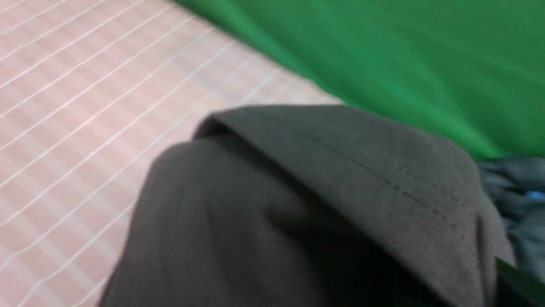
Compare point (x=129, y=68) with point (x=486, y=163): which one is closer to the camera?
point (x=486, y=163)
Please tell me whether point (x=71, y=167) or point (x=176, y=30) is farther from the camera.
point (x=176, y=30)
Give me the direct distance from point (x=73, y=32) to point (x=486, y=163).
64.8 centimetres
